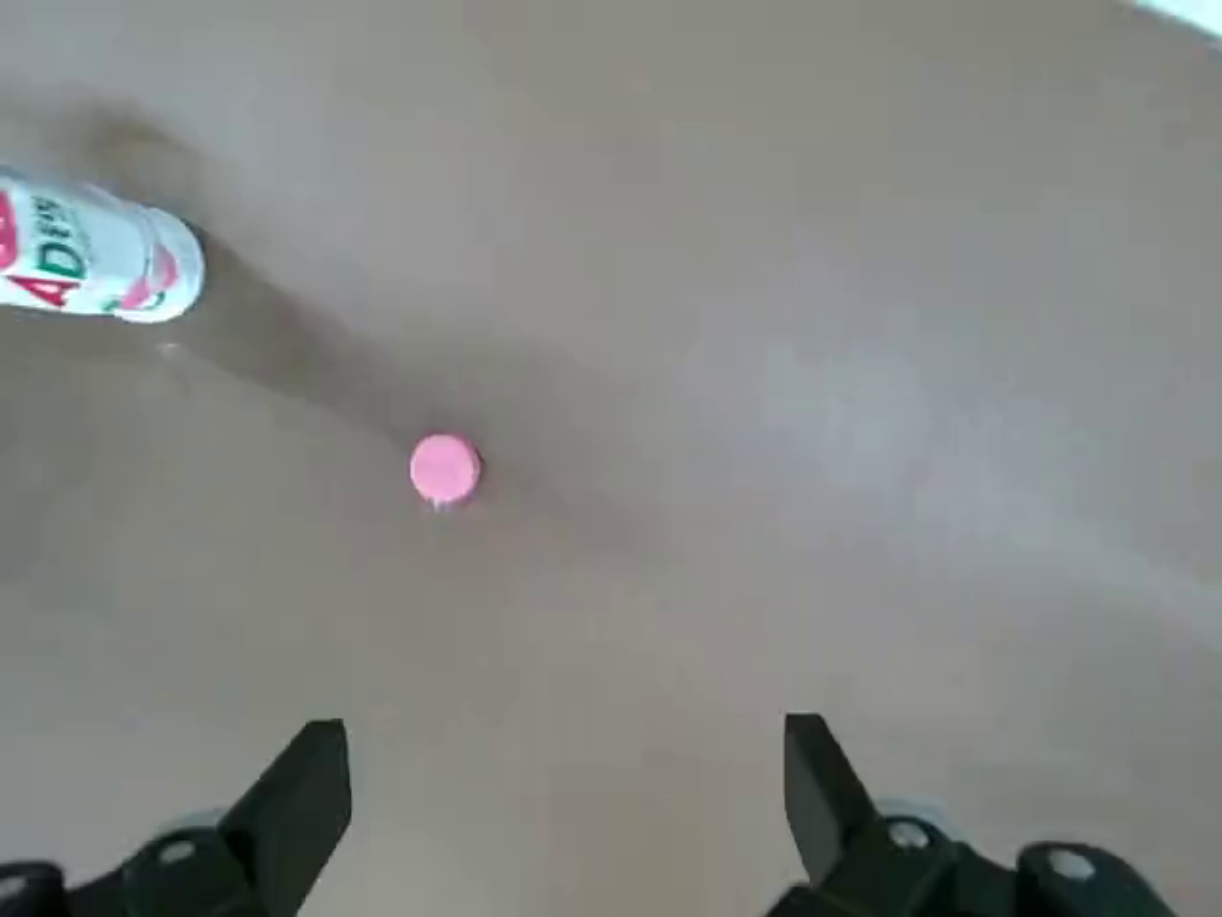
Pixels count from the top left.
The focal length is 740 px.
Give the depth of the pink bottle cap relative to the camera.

43.2 centimeters

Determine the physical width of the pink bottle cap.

4.1 centimeters

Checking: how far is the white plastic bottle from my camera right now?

33.8 centimeters

